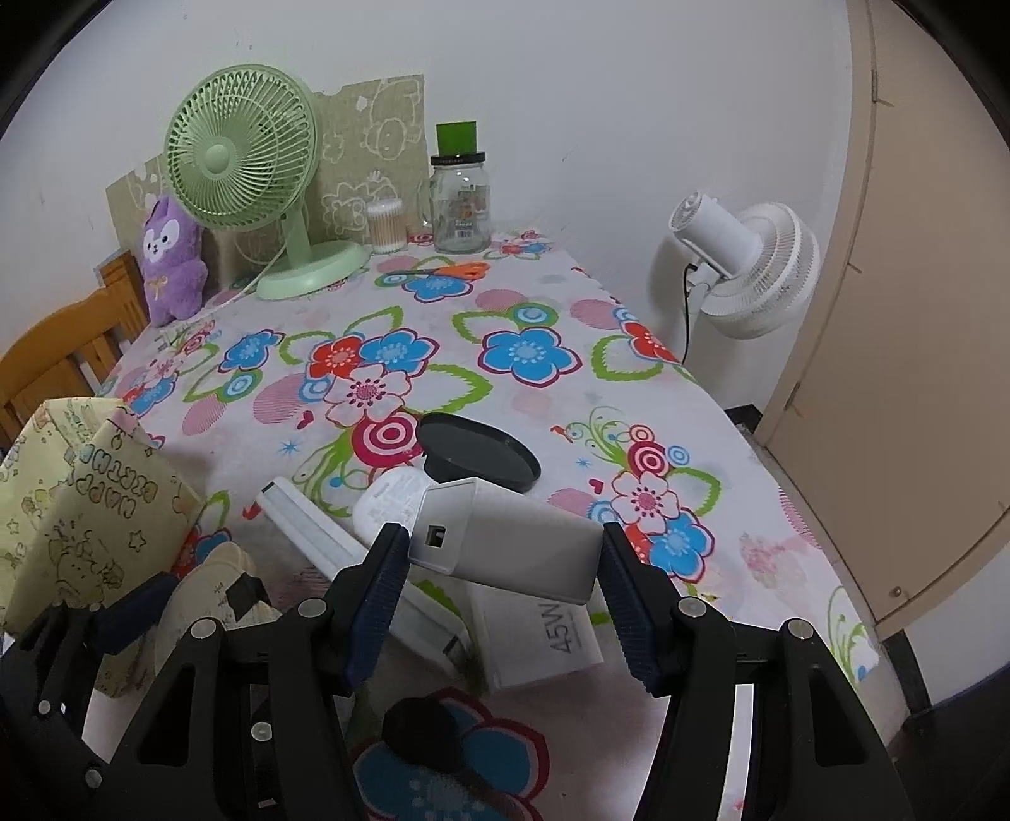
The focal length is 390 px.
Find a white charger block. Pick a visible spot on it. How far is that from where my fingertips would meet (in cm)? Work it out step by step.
Where the fingertips would meet: pixel (505, 539), depth: about 12.9 cm
White charger block: pixel (478, 531), depth: about 9.4 cm
Ahead = object depth - fingertip depth = 9.4 - 12.9 = -3.5 cm
Right of the fingertips: about -0.7 cm
Down from the fingertips: about -1.2 cm
Distance = sqrt(ahead^2 + right^2 + down^2) = sqrt((-3.5)^2 + (-0.7)^2 + (-1.2)^2) = 3.8 cm
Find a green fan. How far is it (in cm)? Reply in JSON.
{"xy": [237, 152], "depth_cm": 25.6}
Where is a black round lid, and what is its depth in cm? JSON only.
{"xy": [461, 448], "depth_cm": 20.5}
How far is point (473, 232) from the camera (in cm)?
47.3
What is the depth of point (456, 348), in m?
0.322
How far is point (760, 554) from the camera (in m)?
0.179
